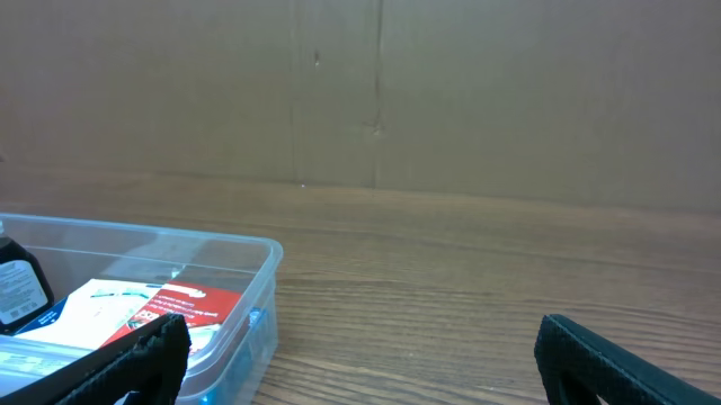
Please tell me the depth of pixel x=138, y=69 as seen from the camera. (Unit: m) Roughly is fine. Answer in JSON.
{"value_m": 0.65}
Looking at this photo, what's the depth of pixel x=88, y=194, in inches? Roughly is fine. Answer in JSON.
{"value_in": 25}
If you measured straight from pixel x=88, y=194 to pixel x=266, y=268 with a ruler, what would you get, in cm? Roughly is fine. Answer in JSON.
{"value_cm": 55}
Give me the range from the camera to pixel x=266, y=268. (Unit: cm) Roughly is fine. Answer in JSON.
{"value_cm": 27}
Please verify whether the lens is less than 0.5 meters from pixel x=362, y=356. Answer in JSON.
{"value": true}
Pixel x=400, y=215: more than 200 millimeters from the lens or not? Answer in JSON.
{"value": true}
